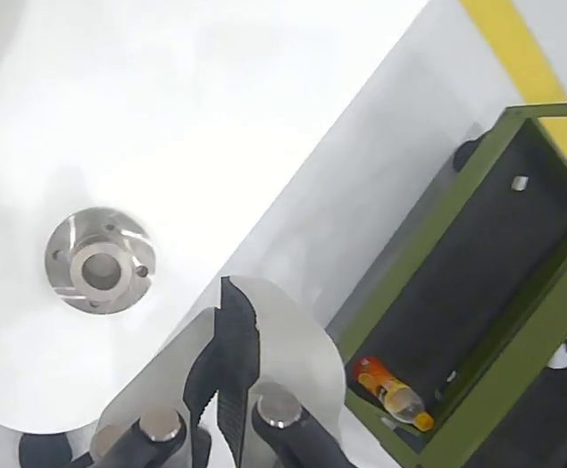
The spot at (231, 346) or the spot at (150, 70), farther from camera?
The spot at (150, 70)
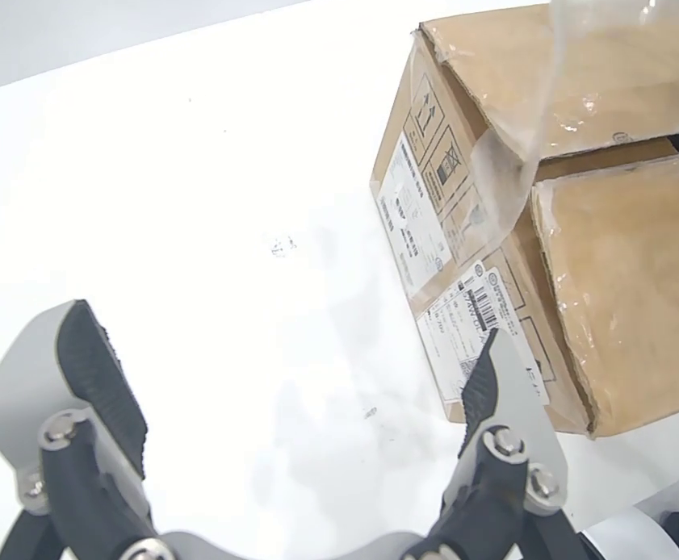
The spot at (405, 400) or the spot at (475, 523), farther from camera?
The spot at (405, 400)
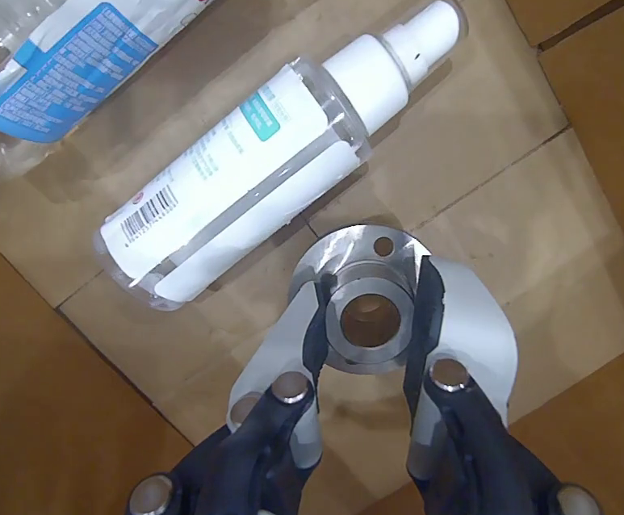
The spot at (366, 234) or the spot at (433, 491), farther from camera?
The spot at (366, 234)
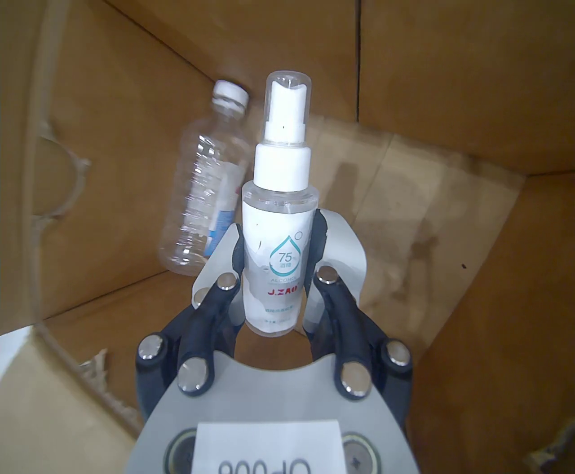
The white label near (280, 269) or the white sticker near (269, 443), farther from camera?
The white label
